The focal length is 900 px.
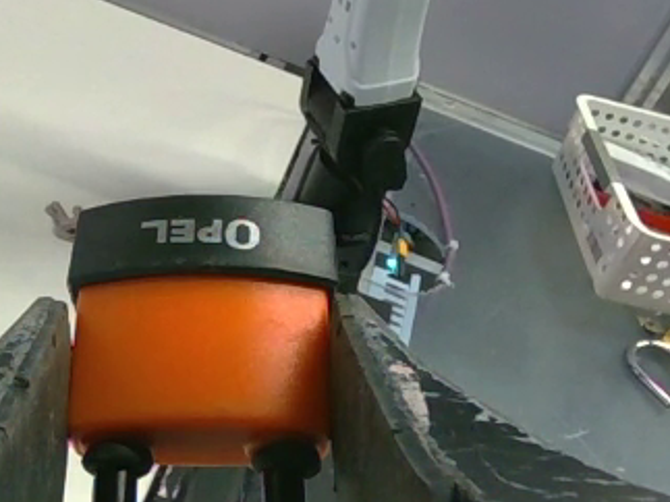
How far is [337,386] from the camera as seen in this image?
135 mm

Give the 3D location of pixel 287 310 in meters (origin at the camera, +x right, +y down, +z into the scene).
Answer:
(-0.008, 0.009, 0.145)

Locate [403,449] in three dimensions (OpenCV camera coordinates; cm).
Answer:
(0.6, 1.9, 9.1)

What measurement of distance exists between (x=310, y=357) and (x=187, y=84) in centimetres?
72.9

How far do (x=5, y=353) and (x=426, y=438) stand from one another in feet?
0.184

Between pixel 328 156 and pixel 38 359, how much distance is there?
57.8cm

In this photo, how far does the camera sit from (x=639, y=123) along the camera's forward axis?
0.909 meters

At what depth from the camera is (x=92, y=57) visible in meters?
0.818

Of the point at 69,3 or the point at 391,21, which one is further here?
the point at 69,3

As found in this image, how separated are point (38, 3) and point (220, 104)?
0.221m

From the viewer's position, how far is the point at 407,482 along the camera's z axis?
0.090m

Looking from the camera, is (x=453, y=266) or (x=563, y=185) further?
(x=563, y=185)

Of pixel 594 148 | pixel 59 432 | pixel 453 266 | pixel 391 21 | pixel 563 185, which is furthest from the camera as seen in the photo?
pixel 563 185

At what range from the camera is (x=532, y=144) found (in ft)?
3.175

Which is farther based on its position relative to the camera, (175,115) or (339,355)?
(175,115)

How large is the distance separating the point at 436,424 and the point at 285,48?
938 millimetres

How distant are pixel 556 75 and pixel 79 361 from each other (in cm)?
89.2

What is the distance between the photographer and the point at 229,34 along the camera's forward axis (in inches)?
39.21

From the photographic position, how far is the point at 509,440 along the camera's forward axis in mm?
93

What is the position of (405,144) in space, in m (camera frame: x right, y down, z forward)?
(0.048, -0.077, 0.651)

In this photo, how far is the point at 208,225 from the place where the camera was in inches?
5.79

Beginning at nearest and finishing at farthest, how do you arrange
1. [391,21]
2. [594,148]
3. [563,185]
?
1. [391,21]
2. [594,148]
3. [563,185]

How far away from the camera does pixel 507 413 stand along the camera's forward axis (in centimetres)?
65.6
